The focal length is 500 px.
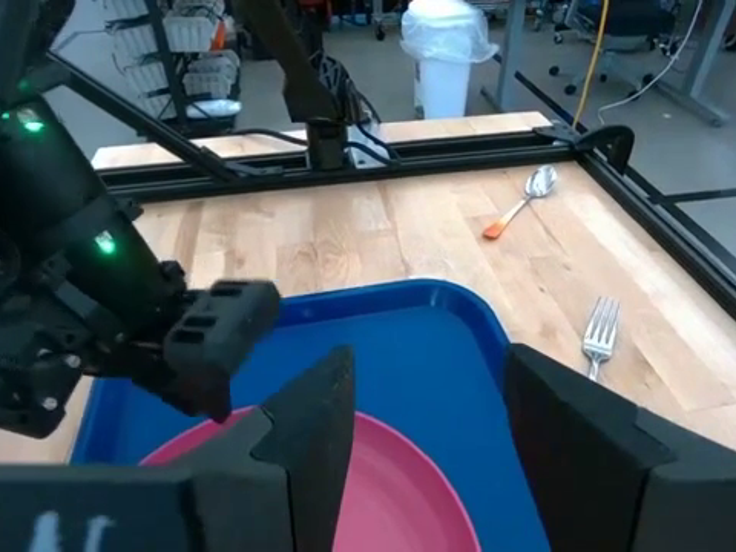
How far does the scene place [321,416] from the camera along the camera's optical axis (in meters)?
0.073

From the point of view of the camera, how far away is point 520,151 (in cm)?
71.1

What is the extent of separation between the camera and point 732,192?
2190mm

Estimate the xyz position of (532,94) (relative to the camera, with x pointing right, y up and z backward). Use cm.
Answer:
(105.1, 115.7, -312.6)

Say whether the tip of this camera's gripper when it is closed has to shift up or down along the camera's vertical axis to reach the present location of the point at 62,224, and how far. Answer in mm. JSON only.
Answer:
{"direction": "up", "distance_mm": 42}

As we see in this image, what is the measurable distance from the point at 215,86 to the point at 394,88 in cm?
113.6

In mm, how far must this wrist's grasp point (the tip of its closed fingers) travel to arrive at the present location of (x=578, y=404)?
39

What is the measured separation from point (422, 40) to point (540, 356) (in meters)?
2.688

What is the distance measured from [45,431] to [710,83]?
13.363ft

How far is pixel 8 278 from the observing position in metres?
0.225

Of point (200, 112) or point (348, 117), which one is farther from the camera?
point (200, 112)

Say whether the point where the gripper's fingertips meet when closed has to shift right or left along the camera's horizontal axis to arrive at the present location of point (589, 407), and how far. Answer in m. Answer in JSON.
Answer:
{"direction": "right", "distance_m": 0.020}

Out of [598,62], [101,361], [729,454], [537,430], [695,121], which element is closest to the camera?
[729,454]

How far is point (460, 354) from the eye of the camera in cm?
44.6

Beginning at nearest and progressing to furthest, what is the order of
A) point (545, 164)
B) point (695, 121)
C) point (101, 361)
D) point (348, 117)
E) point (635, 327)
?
1. point (101, 361)
2. point (635, 327)
3. point (348, 117)
4. point (545, 164)
5. point (695, 121)

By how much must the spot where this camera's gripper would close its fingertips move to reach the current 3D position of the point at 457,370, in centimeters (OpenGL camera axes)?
(6.6, -6.4, -32.5)

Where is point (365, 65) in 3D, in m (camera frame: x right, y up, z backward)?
(-0.015, 1.541, -3.624)

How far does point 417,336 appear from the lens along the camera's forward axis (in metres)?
0.465

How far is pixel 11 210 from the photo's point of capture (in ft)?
0.709

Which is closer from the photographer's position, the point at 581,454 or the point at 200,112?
the point at 581,454

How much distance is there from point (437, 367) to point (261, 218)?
0.314 m

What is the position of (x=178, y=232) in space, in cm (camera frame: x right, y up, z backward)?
(-23.1, 5.3, -61.0)

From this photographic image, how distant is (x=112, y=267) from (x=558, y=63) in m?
3.954

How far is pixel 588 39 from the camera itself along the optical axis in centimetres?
353.9

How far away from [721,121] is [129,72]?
3.187 meters

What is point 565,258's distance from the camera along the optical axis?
21.60 inches

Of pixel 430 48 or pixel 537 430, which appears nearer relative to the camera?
pixel 537 430
